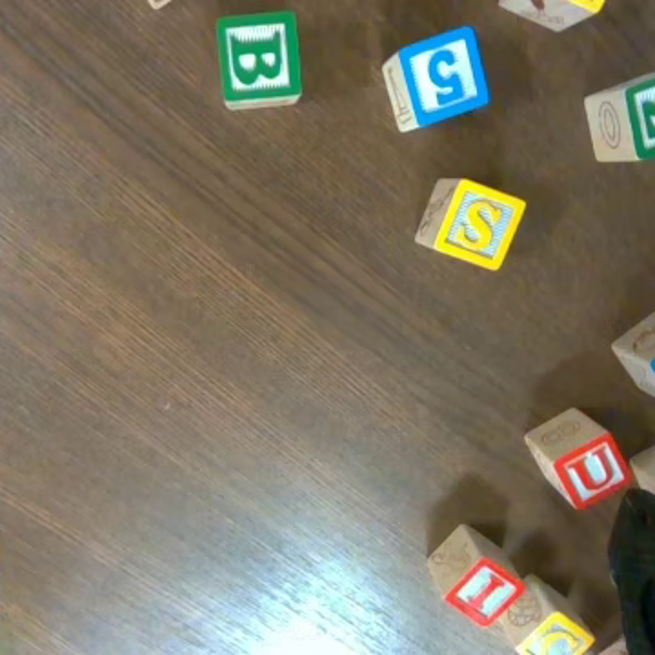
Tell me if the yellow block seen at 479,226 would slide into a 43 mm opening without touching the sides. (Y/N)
Y.

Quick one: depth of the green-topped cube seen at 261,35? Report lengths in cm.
22.0 cm.

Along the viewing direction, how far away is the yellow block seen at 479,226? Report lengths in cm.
24.1 cm.

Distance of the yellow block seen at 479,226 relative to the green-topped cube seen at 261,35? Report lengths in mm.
113 mm.

